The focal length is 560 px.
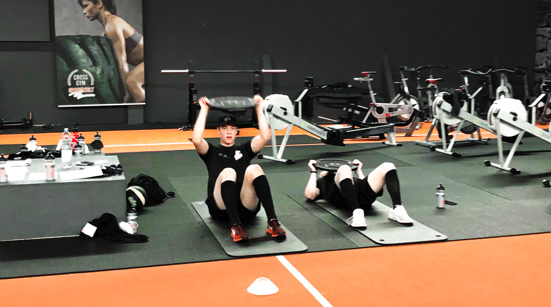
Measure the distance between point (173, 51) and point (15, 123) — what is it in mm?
2927

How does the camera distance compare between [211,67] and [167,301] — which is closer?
[167,301]

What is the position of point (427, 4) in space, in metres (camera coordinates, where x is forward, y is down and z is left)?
(11.34, -3.04, -3.08)

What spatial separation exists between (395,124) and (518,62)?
4841 mm

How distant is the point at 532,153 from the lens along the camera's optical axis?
24.8 feet

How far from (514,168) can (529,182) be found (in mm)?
584

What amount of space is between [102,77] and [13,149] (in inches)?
99.4

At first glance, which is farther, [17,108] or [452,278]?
[17,108]

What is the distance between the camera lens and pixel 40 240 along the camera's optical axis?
3783 millimetres

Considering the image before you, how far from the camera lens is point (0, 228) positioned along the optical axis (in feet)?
12.2

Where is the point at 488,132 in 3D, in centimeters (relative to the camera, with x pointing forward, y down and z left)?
(973, -36, -372)

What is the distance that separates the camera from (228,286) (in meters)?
3.08

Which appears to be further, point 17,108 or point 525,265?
point 17,108

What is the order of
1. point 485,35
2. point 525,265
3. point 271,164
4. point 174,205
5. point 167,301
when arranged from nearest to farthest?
point 167,301, point 525,265, point 174,205, point 271,164, point 485,35

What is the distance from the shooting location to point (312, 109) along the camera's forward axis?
406 inches

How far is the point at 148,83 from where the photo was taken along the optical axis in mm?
10109

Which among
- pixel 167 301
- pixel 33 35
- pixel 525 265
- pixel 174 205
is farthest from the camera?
pixel 33 35

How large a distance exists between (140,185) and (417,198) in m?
2.48

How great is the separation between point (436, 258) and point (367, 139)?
17.4 ft

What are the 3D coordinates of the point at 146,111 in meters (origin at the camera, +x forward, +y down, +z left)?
(10.20, -0.76, 2.36)

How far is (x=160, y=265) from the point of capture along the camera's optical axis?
3.38 metres

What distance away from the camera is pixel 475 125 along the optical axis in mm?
8195

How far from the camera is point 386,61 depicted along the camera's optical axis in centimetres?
1116
